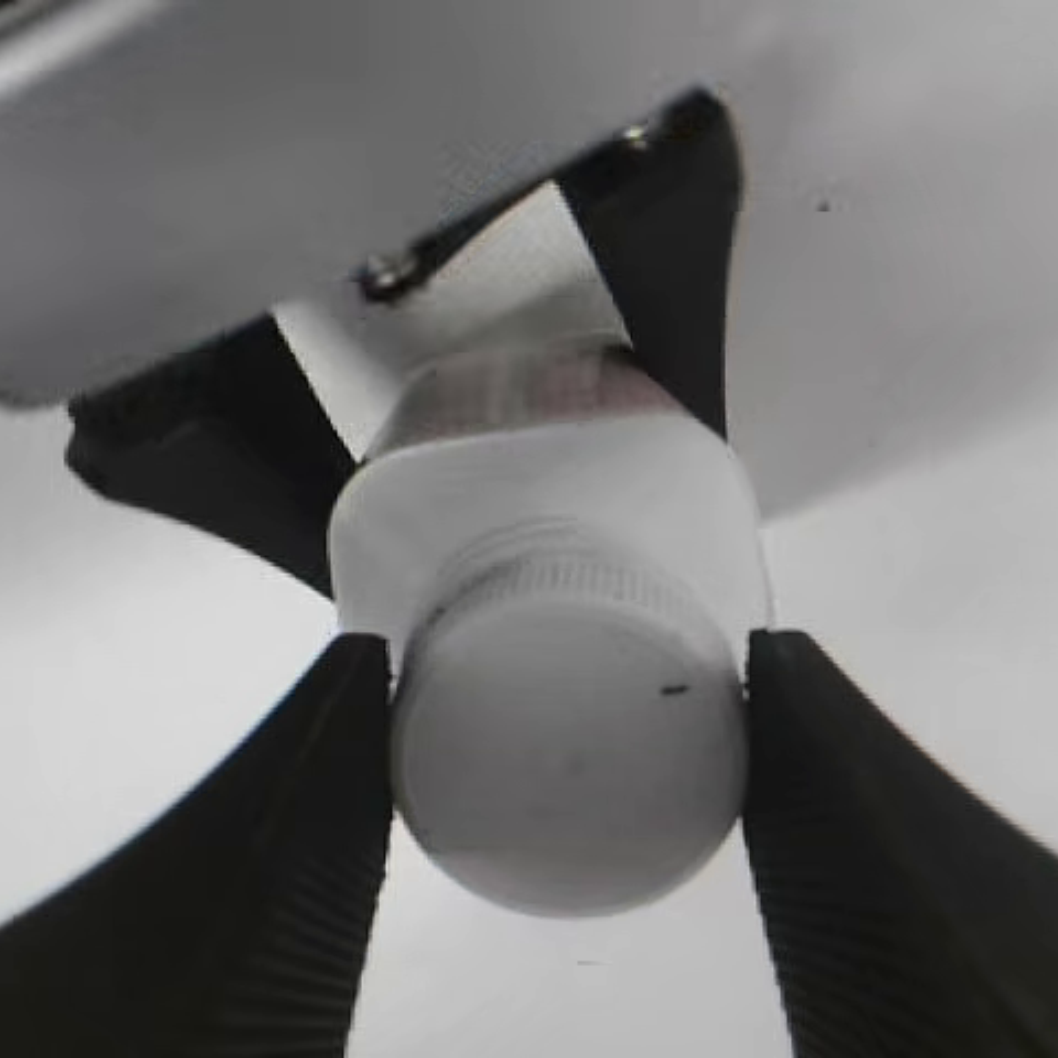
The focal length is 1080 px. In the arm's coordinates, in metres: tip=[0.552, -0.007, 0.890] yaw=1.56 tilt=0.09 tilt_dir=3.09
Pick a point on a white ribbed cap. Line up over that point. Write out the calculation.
White ribbed cap: pixel (567, 759)
Spot straight below the gripper: (572, 716)
Offset right in the picture ≈ -0.001 m
Offset up in the picture ≈ 0.002 m
Picture right, in the arm's axes = (cos(yaw), sin(yaw)) = (cos(1.56), sin(1.56)) = (0.011, 1.000)
Picture up, in the arm's axes = (-sin(yaw), cos(yaw)) = (-1.000, 0.011)
Move = offset right · picture right + offset up · picture up = -0.001 · (0.011, 1.000) + 0.002 · (-1.000, 0.011) = (-0.002, -0.001) m
New position = tip + move = (0.552, -0.007) + (-0.002, -0.001) = (0.550, -0.008) m
Distance to move = √((-0.002)² + (-0.001)²) = 0.002 m
Lined up before the move (within 0.02 m)? 0.002 < 0.02, so yes
